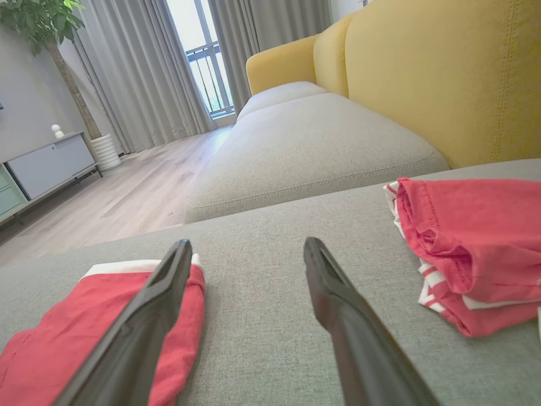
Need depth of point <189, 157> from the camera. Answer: 257.8 cm
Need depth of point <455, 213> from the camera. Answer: 22.9 cm
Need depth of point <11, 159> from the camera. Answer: 184.5 cm
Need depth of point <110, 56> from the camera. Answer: 329.9 cm
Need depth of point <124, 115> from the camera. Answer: 356.7 cm
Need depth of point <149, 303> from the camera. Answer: 7.1 cm
